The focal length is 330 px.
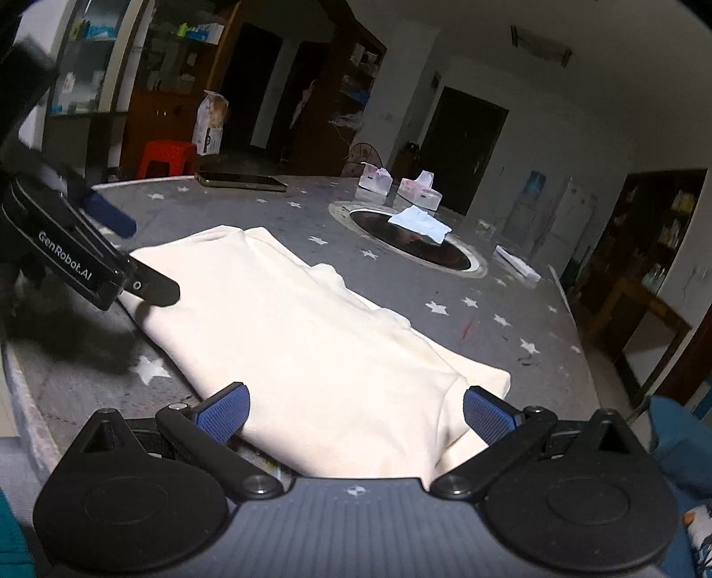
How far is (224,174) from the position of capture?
1.747 feet

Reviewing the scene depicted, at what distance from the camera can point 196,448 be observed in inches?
2.60

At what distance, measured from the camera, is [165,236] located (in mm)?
291

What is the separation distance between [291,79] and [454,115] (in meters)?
2.497

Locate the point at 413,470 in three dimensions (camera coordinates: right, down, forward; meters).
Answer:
(0.025, 0.071, 0.131)

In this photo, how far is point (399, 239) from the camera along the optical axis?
0.558 meters

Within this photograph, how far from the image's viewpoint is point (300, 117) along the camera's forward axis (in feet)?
11.833

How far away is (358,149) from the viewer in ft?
13.450

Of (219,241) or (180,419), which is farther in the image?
(219,241)

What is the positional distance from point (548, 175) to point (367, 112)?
2718mm

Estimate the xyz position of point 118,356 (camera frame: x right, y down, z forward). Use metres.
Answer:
(-0.138, 0.029, 0.155)

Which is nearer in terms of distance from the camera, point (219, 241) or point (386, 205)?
point (219, 241)

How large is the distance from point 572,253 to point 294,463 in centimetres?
478.7

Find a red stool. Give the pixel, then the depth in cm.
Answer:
[166, 158], 161.9 cm

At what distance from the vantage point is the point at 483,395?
0.120 metres

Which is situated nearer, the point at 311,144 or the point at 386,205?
the point at 386,205

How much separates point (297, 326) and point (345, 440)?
0.293 feet

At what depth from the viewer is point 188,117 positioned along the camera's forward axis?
5.988 feet
